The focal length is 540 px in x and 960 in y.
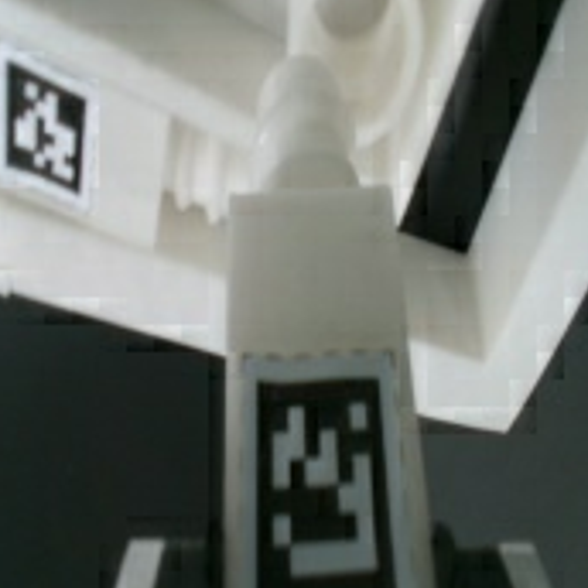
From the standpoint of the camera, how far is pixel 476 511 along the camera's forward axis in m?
0.27

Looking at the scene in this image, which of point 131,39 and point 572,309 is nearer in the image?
point 131,39

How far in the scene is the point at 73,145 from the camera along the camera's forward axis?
5.62 inches

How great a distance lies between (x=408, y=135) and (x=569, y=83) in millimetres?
51

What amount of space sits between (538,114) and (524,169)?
0.01m

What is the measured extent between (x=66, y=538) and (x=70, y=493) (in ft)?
0.08

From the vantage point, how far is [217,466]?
25.5 cm

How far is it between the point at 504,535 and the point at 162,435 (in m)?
0.17

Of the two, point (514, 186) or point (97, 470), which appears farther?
point (97, 470)

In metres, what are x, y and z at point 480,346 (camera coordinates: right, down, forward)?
(0.062, 0.010, 0.181)

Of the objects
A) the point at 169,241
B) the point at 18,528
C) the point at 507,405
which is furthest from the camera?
the point at 18,528

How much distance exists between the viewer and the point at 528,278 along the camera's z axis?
16.2 centimetres

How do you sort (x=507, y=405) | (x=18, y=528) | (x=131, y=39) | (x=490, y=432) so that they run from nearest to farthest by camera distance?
(x=131, y=39)
(x=507, y=405)
(x=490, y=432)
(x=18, y=528)

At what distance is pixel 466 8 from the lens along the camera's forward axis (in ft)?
0.41

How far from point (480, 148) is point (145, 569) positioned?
0.14 m

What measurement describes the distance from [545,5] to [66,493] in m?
0.24

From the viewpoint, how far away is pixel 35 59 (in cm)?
13.2

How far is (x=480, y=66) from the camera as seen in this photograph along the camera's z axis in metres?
0.17

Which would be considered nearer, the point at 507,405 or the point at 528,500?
the point at 507,405

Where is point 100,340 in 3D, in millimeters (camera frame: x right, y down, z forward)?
(-78, 10, 218)

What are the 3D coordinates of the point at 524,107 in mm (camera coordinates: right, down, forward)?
(74, -34, 174)

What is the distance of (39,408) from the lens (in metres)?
0.24

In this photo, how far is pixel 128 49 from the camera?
131mm
